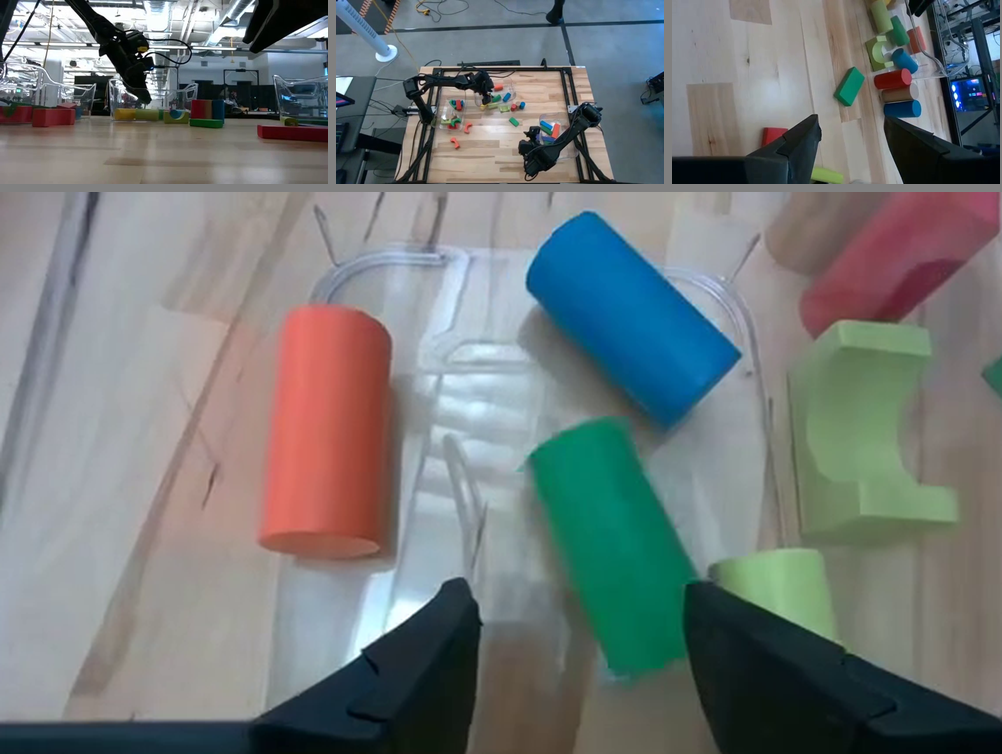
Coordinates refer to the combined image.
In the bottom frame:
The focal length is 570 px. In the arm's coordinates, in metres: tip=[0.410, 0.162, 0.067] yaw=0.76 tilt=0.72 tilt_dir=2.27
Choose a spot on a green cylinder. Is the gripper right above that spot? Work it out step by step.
Green cylinder: pixel (615, 543)
Where the gripper would land: (557, 650)
Gap right in the image ~ 0.013 m
Gap up in the image ~ 0.022 m
Image right, in the arm's axes = (cos(yaw), sin(yaw)) = (cos(0.76), sin(0.76)) = (0.725, 0.689)
Image up, in the arm's axes = (-sin(yaw), cos(yaw)) = (-0.689, 0.725)
Move = gap right * image right + gap up * image up = 0.013 * (0.725, 0.689) + 0.022 * (-0.689, 0.725) = (-0.006, 0.025) m
Target = tip + move = (0.410, 0.162) + (-0.006, 0.025) = (0.404, 0.187) m
Distance to move = sqrt((-0.006)**2 + 0.025**2) = 0.026 m
Lined up (within 0.02 m)? 0.026 >= 0.02, so no
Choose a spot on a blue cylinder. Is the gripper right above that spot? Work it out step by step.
Blue cylinder: pixel (631, 320)
Where the gripper would land: (557, 650)
Gap right in the image ~ 0.019 m
Gap up in the image ~ 0.084 m
Image right, in the arm's axes = (cos(yaw), sin(yaw)) = (cos(0.76), sin(0.76)) = (0.725, 0.689)
Image up, in the arm's axes = (-sin(yaw), cos(yaw)) = (-0.689, 0.725)
Move = gap right * image right + gap up * image up = 0.019 * (0.725, 0.689) + 0.084 * (-0.689, 0.725) = (-0.044, 0.074) m
Target = tip + move = (0.410, 0.162) + (-0.044, 0.074) = (0.366, 0.236) m
Distance to move = sqrt((-0.044)**2 + 0.074**2) = 0.086 m
Lined up (within 0.02 m)? 0.086 >= 0.02, so no
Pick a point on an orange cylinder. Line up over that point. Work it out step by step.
Orange cylinder: pixel (325, 429)
Where the gripper would land: (557, 650)
Gap right in the image ~ -0.059 m
Gap up in the image ~ 0.047 m
Image right, in the arm's axes = (cos(yaw), sin(yaw)) = (cos(0.76), sin(0.76)) = (0.725, 0.689)
Image up, in the arm's axes = (-sin(yaw), cos(yaw)) = (-0.689, 0.725)
Move = gap right * image right + gap up * image up = -0.059 * (0.725, 0.689) + 0.047 * (-0.689, 0.725) = (-0.075, -0.007) m
Target = tip + move = (0.410, 0.162) + (-0.075, -0.007) = (0.335, 0.155) m
Distance to move = sqrt((-0.075)**2 + (-0.007)**2) = 0.075 m
Lined up to begin with (within 0.02 m)? 0.075 >= 0.02, so no
